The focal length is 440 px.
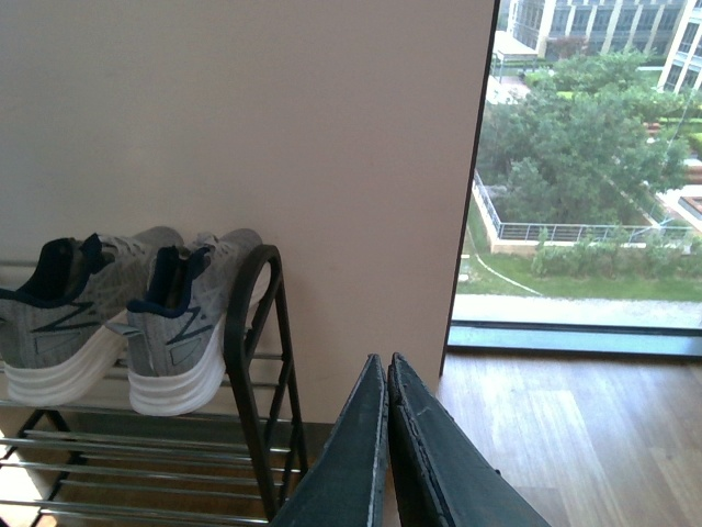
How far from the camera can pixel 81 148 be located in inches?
20.76

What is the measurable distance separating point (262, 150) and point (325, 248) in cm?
14.8

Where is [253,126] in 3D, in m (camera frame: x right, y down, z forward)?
(-0.113, -0.165, 0.506)

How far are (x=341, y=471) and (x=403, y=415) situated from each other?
18mm

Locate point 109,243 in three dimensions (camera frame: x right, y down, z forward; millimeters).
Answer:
(-229, -24, 410)

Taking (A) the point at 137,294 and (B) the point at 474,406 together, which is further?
(B) the point at 474,406

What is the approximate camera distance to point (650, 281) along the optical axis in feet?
3.571

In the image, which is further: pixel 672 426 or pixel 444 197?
pixel 672 426

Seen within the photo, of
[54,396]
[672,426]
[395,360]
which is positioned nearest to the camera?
[395,360]

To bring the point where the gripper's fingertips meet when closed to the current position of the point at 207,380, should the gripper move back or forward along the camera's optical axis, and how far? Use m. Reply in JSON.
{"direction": "forward", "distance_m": 0.276}

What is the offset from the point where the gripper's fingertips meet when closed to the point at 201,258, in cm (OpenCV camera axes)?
(-14.6, -3.2, 30.0)

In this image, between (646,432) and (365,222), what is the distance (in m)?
0.882

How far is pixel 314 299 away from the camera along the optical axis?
617 millimetres

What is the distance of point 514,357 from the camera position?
3.874 feet

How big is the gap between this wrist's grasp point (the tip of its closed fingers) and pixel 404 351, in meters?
0.588

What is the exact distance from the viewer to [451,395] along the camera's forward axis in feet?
3.519

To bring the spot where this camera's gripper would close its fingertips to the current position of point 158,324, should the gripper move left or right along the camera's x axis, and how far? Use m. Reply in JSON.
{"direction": "left", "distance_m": 0.155}

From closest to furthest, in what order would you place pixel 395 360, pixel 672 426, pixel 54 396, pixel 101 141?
pixel 395 360
pixel 54 396
pixel 101 141
pixel 672 426

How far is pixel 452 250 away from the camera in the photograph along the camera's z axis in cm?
58.3

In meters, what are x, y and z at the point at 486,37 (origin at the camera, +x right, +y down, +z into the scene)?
(0.142, -0.242, 0.455)

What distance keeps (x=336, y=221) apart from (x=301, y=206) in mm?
48

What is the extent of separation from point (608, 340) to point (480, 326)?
343 mm

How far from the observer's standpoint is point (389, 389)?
85mm

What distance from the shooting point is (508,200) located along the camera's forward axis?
38.19 inches

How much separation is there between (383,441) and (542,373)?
1194mm

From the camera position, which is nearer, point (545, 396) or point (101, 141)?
point (101, 141)

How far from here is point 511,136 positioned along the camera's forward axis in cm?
88.2
